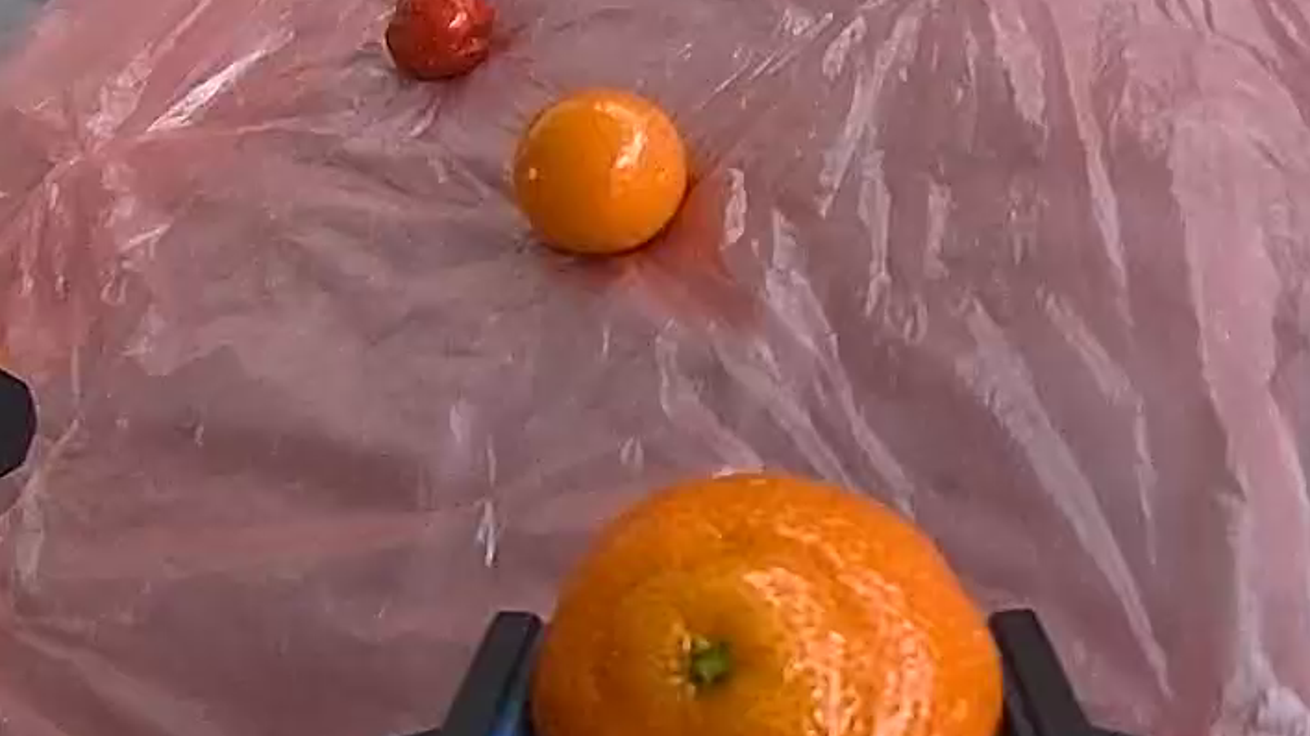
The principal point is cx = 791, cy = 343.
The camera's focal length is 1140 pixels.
Query: From the gripper camera's point of view, where exactly is the tangerine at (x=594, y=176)? Please answer with x, y, z in inches using the axes x forward, y left, z up.
Result: (10.1, 1.5, 1.5)
